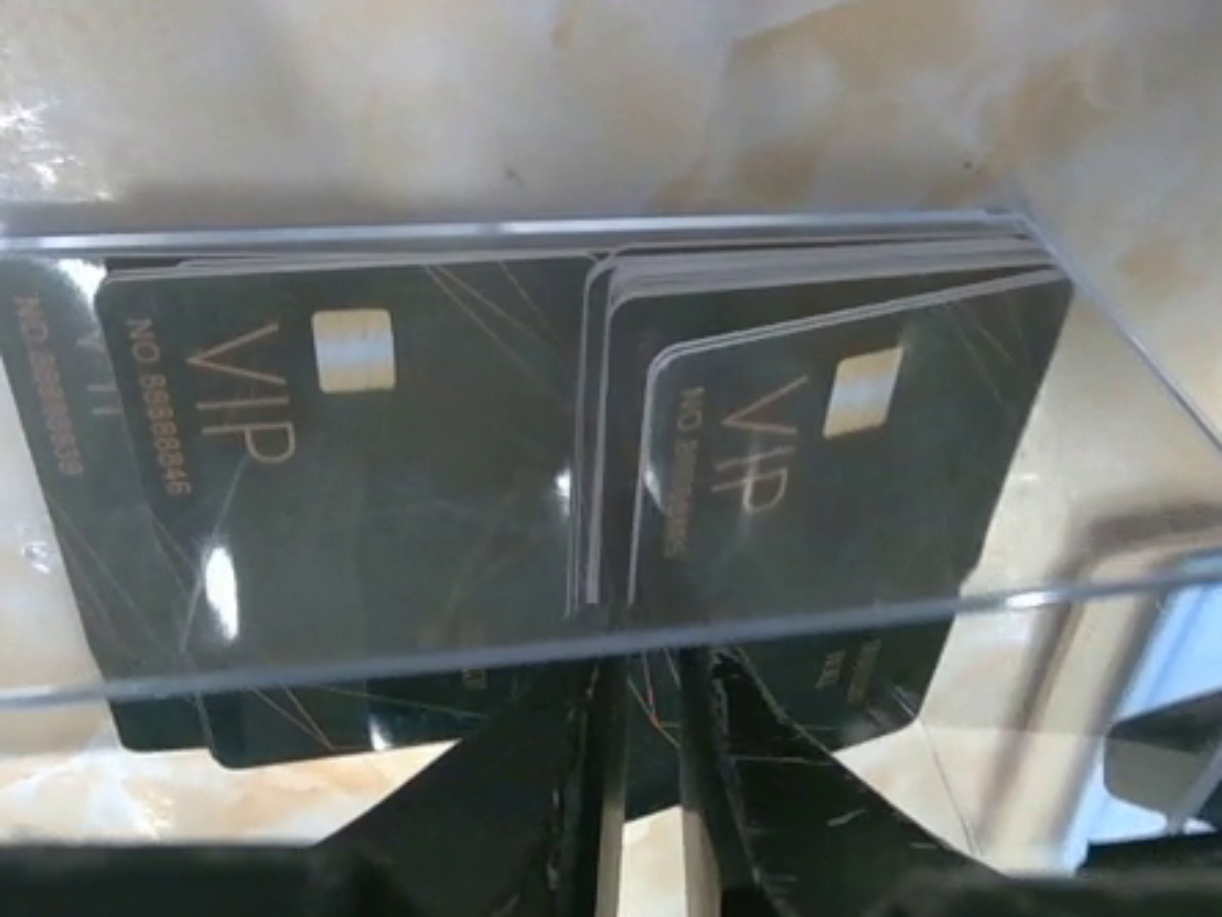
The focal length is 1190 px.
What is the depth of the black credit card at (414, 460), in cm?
14.1
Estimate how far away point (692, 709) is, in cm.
11.8
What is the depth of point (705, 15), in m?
0.12
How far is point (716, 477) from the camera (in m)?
0.14
